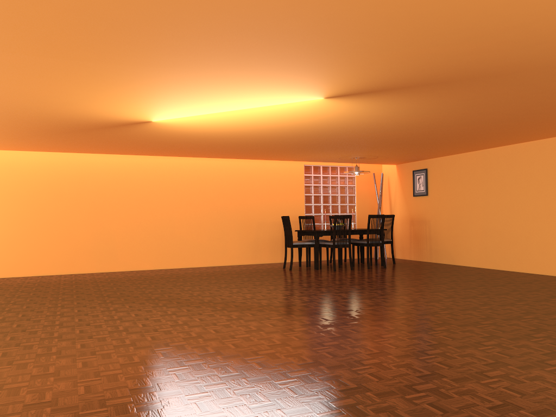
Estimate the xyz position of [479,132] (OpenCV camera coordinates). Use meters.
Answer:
(2.30, -0.87, 5.50)

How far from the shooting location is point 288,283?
5669 millimetres

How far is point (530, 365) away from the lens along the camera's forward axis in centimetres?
242

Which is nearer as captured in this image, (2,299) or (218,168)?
(2,299)

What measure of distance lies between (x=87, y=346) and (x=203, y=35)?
196 centimetres

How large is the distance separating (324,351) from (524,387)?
3.39 ft

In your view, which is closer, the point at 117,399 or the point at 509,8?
the point at 117,399

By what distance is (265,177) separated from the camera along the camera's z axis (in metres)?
8.25

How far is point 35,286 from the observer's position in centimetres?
567

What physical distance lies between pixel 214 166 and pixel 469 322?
5.28 metres

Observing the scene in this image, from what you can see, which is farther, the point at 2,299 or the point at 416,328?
the point at 2,299

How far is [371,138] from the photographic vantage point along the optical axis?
5.84 m

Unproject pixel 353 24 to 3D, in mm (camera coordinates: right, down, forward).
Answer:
(371, -911, 2379)

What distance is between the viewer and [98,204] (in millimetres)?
7170

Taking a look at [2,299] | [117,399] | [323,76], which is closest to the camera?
[117,399]

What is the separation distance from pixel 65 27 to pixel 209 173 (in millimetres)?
5500

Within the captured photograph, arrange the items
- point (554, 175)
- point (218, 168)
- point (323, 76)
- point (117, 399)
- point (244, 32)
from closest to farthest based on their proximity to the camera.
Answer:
point (117, 399) < point (244, 32) < point (323, 76) < point (554, 175) < point (218, 168)

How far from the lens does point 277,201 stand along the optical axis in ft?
27.3

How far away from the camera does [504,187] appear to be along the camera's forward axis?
6.63m

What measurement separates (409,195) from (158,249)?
172 inches

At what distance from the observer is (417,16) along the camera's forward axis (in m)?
2.30

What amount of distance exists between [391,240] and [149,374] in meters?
5.97

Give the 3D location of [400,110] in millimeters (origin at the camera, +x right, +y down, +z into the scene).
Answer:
(1104, -880, 4322)
